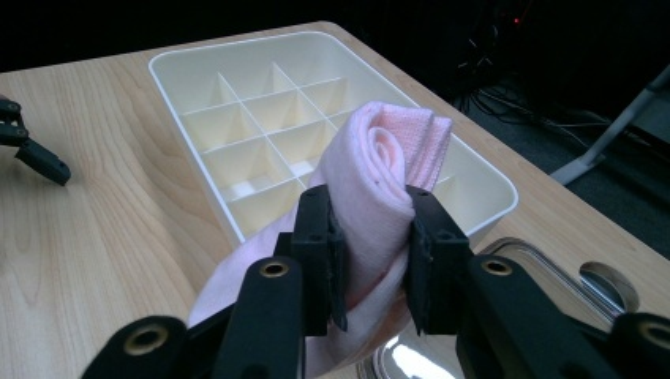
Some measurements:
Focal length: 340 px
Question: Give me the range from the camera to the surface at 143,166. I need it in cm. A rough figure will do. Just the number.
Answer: 33

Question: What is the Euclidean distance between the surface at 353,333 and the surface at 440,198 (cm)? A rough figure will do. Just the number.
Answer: 24

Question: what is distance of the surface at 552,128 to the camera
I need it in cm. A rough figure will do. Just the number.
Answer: 161

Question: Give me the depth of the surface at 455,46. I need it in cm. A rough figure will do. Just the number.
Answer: 134

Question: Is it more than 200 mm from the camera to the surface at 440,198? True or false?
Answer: True

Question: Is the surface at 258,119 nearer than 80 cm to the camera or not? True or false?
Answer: True

